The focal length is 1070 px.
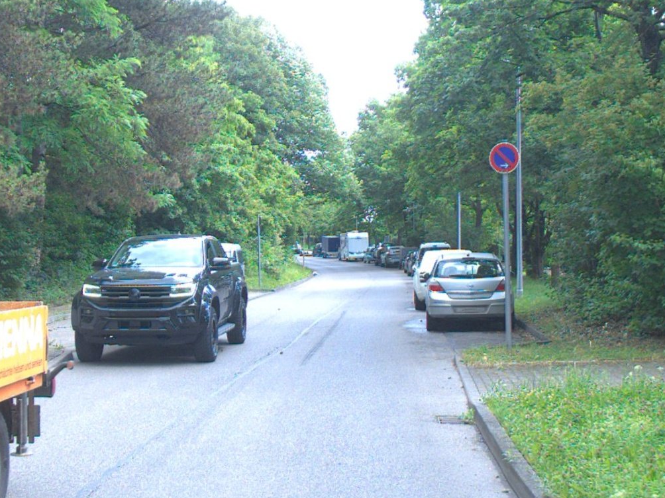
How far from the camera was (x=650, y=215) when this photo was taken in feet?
49.5

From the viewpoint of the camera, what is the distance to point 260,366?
14.7 m

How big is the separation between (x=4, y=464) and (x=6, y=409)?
368mm

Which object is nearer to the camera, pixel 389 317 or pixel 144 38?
pixel 389 317

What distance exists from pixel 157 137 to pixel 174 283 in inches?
638

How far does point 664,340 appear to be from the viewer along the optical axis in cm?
1540

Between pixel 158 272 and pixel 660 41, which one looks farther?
pixel 660 41

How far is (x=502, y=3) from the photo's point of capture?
21.0m

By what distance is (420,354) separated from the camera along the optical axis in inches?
636

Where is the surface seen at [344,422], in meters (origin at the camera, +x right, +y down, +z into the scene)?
(0.10, 1.50, 9.72)

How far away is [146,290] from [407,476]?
8.04 meters

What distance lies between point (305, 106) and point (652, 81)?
60.2 m

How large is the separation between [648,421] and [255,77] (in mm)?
68602

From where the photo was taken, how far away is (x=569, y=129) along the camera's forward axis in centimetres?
1588

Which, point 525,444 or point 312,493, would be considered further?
point 525,444

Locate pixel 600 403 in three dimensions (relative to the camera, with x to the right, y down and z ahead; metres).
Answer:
(2.26, 1.26, 9.32)

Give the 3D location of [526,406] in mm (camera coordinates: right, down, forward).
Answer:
(1711, 1334, 9704)

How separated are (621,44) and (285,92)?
62341mm

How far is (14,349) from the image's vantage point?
592 centimetres

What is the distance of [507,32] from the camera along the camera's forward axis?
20505 mm

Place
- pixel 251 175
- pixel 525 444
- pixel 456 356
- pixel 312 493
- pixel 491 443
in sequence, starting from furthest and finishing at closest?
pixel 251 175 > pixel 456 356 > pixel 491 443 > pixel 525 444 > pixel 312 493

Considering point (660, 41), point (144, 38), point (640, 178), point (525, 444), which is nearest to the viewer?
point (525, 444)

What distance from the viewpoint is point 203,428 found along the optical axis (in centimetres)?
949
